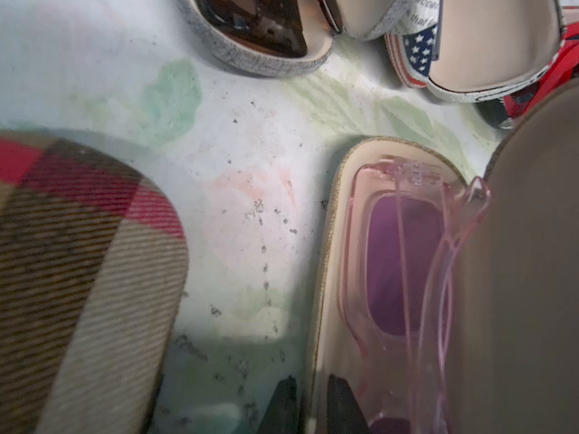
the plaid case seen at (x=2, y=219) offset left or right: Left: 0.059 m.
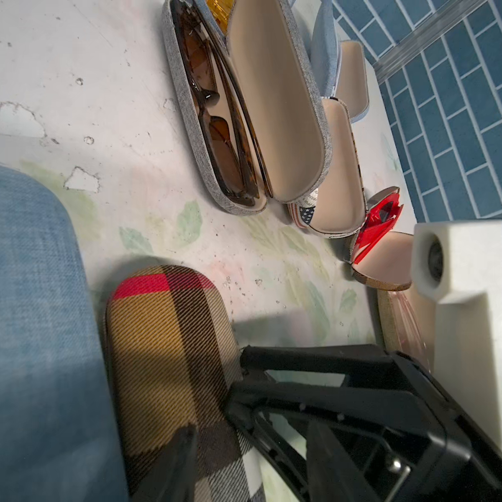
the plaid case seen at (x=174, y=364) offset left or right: Left: 0.033 m.
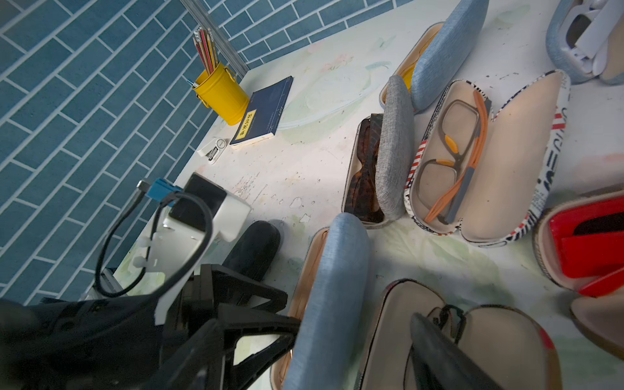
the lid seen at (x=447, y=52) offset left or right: Right: 0.146 m.
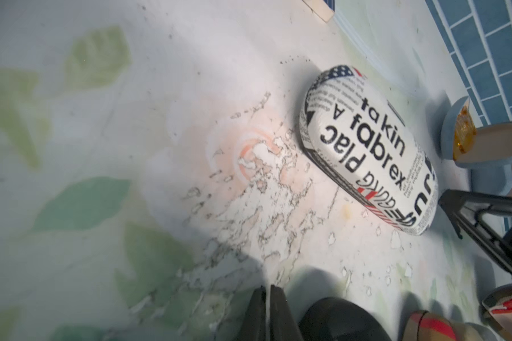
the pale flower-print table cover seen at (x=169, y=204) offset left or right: Left: 0.042 m.
